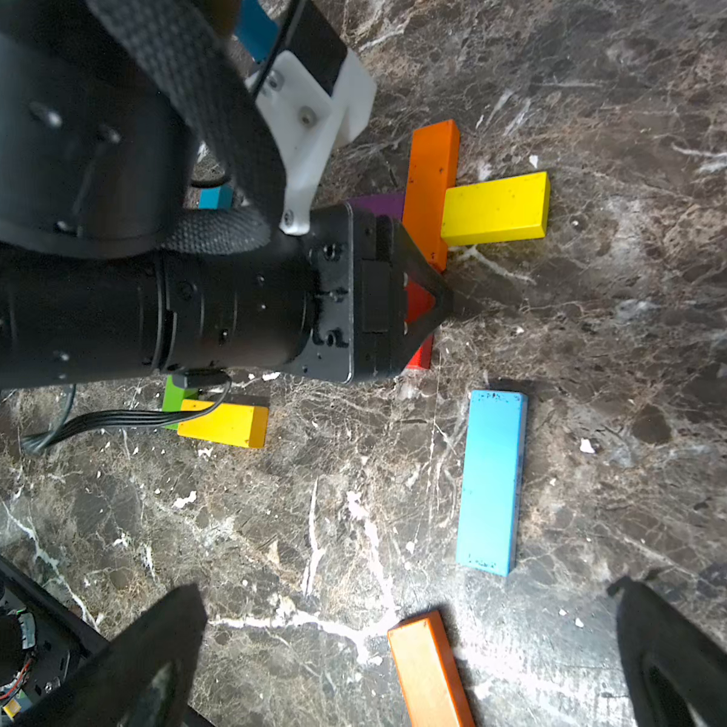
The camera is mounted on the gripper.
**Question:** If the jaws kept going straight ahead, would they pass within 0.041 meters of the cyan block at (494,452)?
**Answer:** no

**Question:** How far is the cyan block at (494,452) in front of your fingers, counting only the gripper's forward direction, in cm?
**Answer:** around 11.2 centimeters

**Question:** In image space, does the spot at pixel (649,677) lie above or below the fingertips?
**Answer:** below

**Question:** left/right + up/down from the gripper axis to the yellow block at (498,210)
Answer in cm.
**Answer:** 5.3 centimeters right; 6.1 centimeters up

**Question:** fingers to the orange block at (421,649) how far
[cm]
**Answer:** around 15.1 centimeters

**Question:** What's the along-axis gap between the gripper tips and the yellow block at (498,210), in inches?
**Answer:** around 7.3 inches

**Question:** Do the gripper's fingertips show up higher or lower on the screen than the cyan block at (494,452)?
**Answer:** lower

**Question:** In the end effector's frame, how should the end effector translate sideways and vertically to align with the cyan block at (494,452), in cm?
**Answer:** 4.7 centimeters right; 4.3 centimeters down

